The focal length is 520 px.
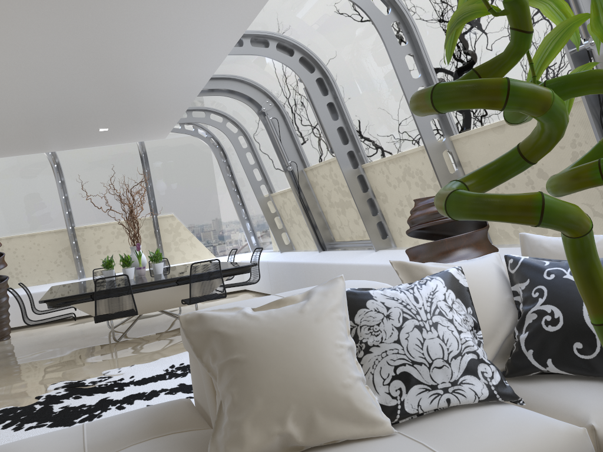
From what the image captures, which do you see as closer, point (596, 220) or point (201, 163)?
point (596, 220)

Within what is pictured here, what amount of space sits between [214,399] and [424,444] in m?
0.78

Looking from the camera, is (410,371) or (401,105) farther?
(401,105)

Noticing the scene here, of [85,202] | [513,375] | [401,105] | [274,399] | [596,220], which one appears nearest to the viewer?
[274,399]

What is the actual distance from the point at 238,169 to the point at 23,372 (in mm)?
5268

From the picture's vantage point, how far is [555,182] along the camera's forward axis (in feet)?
1.37

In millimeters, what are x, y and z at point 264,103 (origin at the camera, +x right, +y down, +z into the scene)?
(-504, -1673, 7149)

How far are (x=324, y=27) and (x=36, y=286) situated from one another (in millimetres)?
7620

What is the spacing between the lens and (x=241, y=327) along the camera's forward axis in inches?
67.0

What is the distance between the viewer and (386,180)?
224 inches

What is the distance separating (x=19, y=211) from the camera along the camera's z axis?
971 cm

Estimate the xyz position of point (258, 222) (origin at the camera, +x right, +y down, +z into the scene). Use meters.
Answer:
(-0.84, -0.07, 10.19)

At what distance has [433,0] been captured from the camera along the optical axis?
4.15 metres

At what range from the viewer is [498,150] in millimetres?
4165

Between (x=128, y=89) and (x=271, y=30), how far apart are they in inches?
66.6

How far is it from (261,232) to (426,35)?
644 centimetres

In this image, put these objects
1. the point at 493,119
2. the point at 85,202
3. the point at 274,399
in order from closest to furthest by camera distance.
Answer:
1. the point at 274,399
2. the point at 493,119
3. the point at 85,202

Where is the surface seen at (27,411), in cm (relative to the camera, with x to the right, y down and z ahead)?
(-217, 147, 415)

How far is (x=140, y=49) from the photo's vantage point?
4.61m

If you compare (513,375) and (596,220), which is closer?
(513,375)

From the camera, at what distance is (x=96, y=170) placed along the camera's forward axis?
32.1ft

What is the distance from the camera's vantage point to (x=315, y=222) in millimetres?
7376

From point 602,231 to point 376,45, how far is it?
2.60 m
